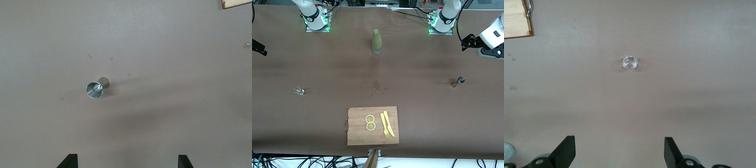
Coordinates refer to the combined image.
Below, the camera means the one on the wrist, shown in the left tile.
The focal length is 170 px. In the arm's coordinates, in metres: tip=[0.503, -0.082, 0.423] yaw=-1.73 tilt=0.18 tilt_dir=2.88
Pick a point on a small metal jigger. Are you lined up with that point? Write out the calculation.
Small metal jigger: pixel (95, 88)
Going straight down, the gripper lands at: (138, 77)
Offset right in the picture ~ -0.122 m
Offset up in the picture ~ -0.011 m
Picture right, in the arm's axes = (cos(yaw), sin(yaw)) = (cos(-1.73), sin(-1.73)) = (-0.159, -0.987)
Picture up, in the arm's axes = (-sin(yaw), cos(yaw)) = (0.987, -0.159)
Move = offset right * picture right + offset up * picture up = -0.122 * (-0.159, -0.987) + (-0.011) * (0.987, -0.159) = (0.009, 0.122) m
New position = tip + move = (0.503, -0.082) + (0.009, 0.122) = (0.512, 0.040) m
Length of the move = sqrt(0.009**2 + 0.122**2) = 0.122 m
Lined up (within 0.02 m)? 0.122 >= 0.02, so no
